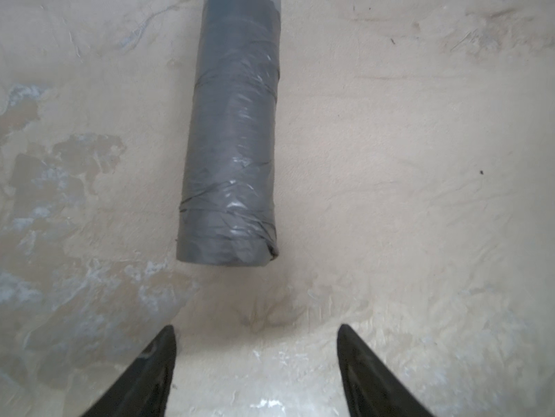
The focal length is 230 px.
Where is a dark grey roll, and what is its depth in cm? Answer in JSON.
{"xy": [225, 222], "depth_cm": 9.4}
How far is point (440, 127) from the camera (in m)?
0.155
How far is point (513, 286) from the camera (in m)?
0.143
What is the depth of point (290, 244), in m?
0.132
